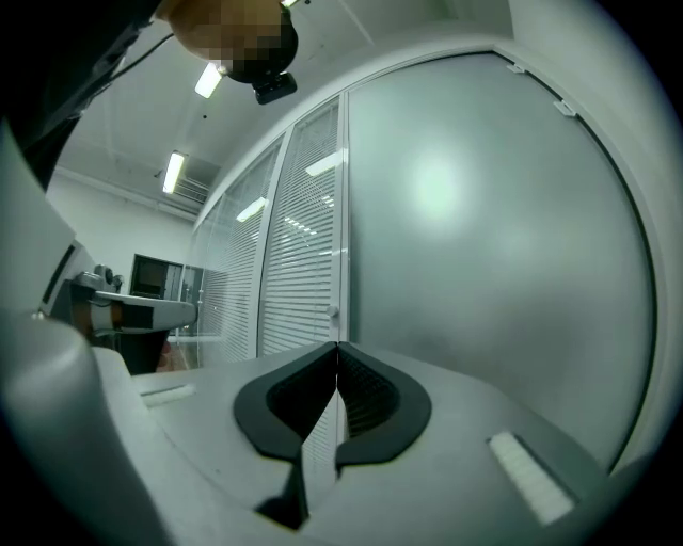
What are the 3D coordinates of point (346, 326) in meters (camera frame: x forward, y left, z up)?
(0.400, -0.007, -0.142)

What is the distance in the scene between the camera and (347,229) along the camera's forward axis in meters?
0.445

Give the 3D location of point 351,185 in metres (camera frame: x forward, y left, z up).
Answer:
(0.465, -0.025, 0.268)

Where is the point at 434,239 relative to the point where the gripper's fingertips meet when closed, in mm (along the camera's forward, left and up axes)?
(206, -200, 121)

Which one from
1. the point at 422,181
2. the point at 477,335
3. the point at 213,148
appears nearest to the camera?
the point at 477,335

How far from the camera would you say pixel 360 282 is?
15.75 inches

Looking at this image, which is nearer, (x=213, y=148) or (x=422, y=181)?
(x=422, y=181)

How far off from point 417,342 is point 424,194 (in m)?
0.332

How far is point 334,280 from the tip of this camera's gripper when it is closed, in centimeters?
33.6

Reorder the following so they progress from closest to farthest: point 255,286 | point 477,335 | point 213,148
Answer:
point 477,335, point 255,286, point 213,148

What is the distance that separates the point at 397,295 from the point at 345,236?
0.711 feet

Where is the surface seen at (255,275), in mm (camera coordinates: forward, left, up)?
(671, 393, -19)

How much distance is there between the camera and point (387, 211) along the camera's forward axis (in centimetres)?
38.3

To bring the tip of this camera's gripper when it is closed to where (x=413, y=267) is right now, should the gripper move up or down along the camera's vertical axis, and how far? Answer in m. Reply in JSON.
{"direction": "up", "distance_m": 0.062}

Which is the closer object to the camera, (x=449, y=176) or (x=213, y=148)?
(x=449, y=176)

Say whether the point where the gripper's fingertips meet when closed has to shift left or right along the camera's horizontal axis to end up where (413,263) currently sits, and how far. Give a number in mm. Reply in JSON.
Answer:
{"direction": "right", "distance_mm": 158}

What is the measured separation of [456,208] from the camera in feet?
0.959

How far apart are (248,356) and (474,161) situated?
1.029 m

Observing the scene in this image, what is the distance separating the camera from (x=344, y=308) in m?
0.413

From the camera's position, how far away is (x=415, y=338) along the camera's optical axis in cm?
30.5

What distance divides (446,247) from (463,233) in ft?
0.156

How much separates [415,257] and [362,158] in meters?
0.370

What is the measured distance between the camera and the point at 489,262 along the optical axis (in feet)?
0.804

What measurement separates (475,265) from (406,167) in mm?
297

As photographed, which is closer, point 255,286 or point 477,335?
point 477,335

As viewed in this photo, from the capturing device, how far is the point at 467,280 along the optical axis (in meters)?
0.265

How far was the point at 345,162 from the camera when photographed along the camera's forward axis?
495 millimetres
